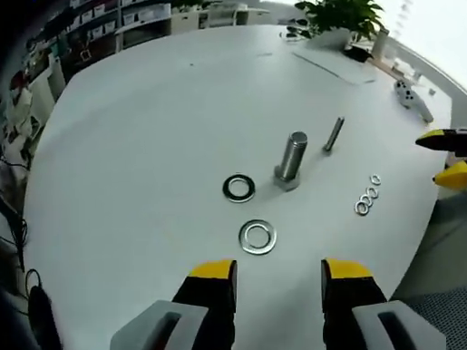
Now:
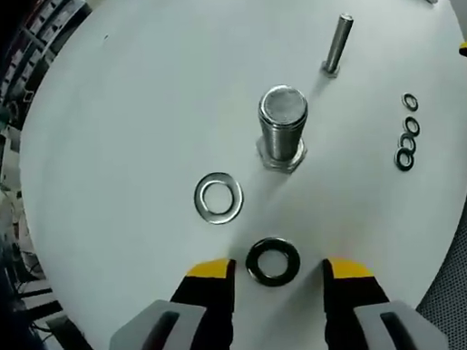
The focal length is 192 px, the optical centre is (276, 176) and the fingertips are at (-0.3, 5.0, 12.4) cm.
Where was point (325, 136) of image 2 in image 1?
[313, 182]
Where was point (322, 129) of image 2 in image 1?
[312, 178]
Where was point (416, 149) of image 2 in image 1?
[372, 206]
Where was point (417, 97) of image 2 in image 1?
[380, 179]
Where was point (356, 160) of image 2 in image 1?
[328, 200]
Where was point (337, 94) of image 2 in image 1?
[328, 165]
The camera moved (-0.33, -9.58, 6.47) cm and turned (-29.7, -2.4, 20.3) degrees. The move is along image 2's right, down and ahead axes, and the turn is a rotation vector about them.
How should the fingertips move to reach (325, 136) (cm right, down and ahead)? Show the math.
In image 1: (313, 182)
Lens distortion: small
Without the rotation = (313, 182) rotated by (29.7, 2.4, -20.3) degrees = (308, 58)
Disparity in y = 58 − 136 = -78 px
Pixels from centre = 58 − 176 = -118 px
Depth = (focal length × move down − pixels from centre × move ahead) / disparity = (192 × (-9.58) − (-118) × 6.47) / (-78) = (-1839.36 − (-763.46)) / (-78) = -1075.9 / (-78) = 13.8 cm
Right of the camera = (x − centre x) × depth / focal length = (325 − 276) × 13.8 / 192 = 3.5 cm
Down from the camera = (y − centre y) × depth / focal length = (136 − 176) × 13.8 / 192 = -2.9 cm
From the fingertips = (right, down, depth) − fingertips = (3.5, -2.9, 13.8) − (-0.3, 5.0, 12.4) = (3.8, -7.9, 1.4) cm
Between the fingers? no
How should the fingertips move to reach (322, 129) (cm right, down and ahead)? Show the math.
In image 1: (312, 178)
Lens distortion: small
Without the rotation = (312, 178) rotated by (29.7, 2.4, -20.3) degrees = (305, 53)
Disparity in y = 53 − 129 = -76 px
Pixels from centre = 53 − 176 = -123 px
Depth = (focal length × move down − pixels from centre × move ahead) / disparity = (192 × (-9.58) − (-123) × 6.47) / (-76) = (-1839.36 − (-795.81)) / (-76) = -1043.55 / (-76) = 13.7 cm
Right of the camera ≈ 3.4 cm
Down from the camera ≈ -3.5 cm
From the fingertips = (right, down, depth) − fingertips = (3.4, -3.5, 13.7) − (-0.3, 5.0, 12.4) = (3.7, -8.5, 1.3) cm
Between the fingers? no
